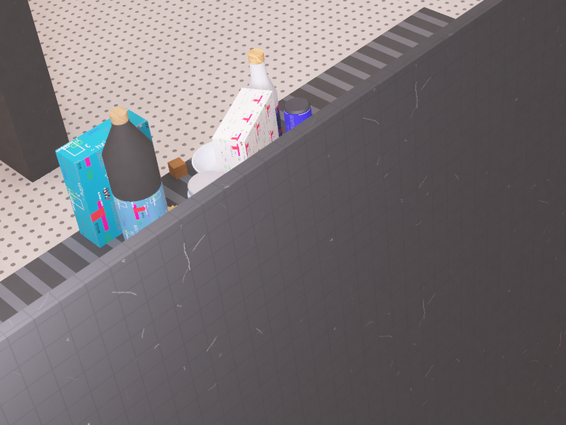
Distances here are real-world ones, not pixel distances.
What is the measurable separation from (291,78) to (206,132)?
0.404 m

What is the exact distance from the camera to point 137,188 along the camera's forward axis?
1.830 metres

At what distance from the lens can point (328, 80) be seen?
2.344 metres

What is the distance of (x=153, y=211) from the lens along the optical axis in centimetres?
187.4

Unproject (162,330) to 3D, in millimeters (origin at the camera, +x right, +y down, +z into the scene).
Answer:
(-131, 127, 1170)

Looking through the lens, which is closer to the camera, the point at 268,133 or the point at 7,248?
the point at 268,133

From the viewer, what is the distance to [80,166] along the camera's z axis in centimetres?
188.5

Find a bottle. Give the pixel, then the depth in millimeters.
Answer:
(132, 174), 1810 millimeters

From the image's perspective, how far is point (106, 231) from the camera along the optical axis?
1.996m

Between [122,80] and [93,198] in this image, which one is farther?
[122,80]

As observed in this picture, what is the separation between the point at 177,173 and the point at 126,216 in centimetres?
27.7

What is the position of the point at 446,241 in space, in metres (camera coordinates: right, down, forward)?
(0.231, 0.042, 1.535)

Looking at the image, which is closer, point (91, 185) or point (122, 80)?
point (91, 185)

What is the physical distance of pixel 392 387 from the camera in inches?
63.05

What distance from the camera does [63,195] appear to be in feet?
11.493

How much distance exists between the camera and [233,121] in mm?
1907

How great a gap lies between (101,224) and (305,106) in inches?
17.35

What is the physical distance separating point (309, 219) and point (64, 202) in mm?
2313
